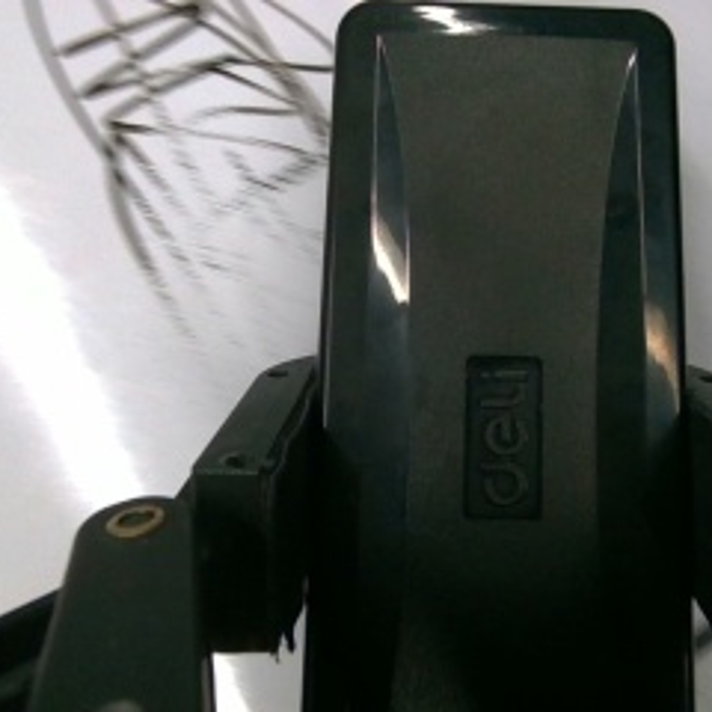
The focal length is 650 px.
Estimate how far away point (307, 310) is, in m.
0.11
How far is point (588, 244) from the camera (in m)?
0.08
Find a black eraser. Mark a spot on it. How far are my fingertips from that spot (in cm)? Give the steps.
Where the fingertips would meet: at (470, 405), depth ≈ 11.2 cm
Black eraser: at (502, 369), depth ≈ 7.5 cm
Forward = object depth - fingertip depth = 7.5 - 11.2 = -3.7 cm
Right of the fingertips ≈ 0.1 cm
Down from the fingertips ≈ -0.7 cm
Distance = sqrt(forward^2 + right^2 + down^2) = sqrt((-3.7)^2 + 0.1^2 + (-0.7)^2) = 3.8 cm
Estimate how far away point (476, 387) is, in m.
0.07
